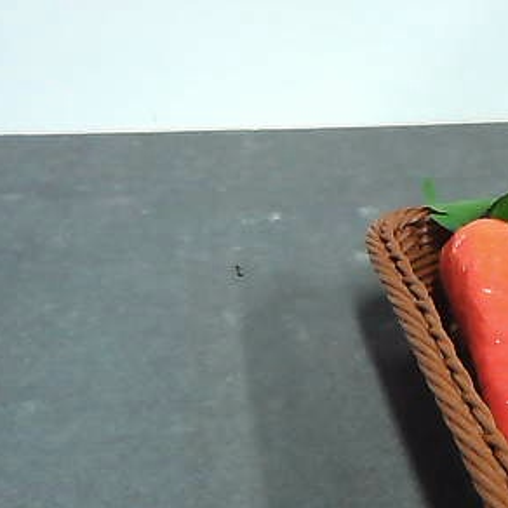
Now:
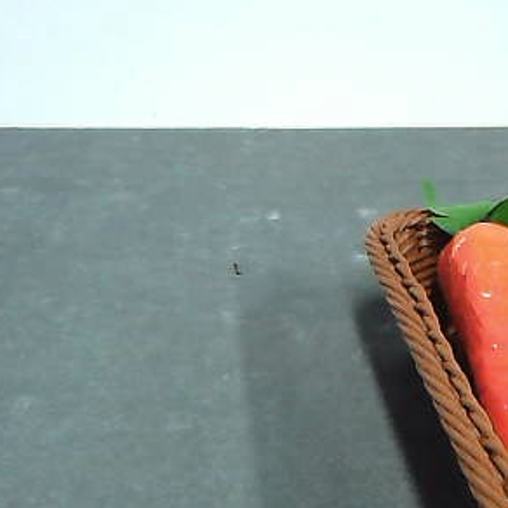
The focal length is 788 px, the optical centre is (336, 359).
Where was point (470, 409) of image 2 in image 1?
[473, 405]
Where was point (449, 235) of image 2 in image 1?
[450, 232]
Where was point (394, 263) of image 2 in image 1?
[394, 261]
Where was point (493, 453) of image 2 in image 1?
[496, 449]
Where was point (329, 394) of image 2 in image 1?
[333, 393]
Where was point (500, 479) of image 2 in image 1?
[503, 475]
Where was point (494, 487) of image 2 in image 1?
[499, 484]
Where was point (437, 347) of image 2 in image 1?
[439, 344]
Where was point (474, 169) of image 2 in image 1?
[474, 166]
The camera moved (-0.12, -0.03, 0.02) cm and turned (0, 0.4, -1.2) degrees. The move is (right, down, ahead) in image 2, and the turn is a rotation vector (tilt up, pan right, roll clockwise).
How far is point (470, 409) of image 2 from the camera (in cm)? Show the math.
Same point in image 1: (473, 405)
Lens distortion: small
Without the rotation = (473, 405) rotated by (0, -0.4, 1.2) degrees = (466, 408)
Shift in x = 466 - 470 = -4 px, too small to triangulate
Depth by eye ~ 25.4 cm
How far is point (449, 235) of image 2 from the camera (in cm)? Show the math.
Same point in image 1: (450, 232)
Lens distortion: small
Without the rotation = (450, 232) rotated by (0, -0.4, 1.2) degrees = (447, 234)
Shift in x = 447 - 449 = -2 px, too small to triangulate
Depth by eye ~ 38.4 cm
